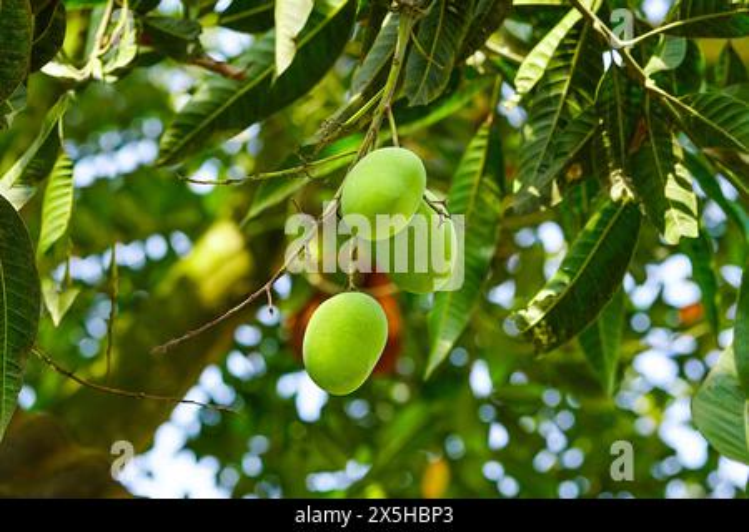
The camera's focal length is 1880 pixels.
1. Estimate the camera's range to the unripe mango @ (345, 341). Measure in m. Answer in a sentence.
The unripe mango @ (345, 341) sits about 1.37 m away.
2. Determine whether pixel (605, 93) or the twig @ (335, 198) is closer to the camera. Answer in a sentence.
The twig @ (335, 198) is in front.
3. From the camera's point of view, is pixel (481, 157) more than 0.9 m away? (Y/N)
Y.
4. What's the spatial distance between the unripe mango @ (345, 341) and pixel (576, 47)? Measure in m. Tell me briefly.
roughly 0.52 m
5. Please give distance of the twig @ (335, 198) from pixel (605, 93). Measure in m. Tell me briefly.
About 0.44 m.
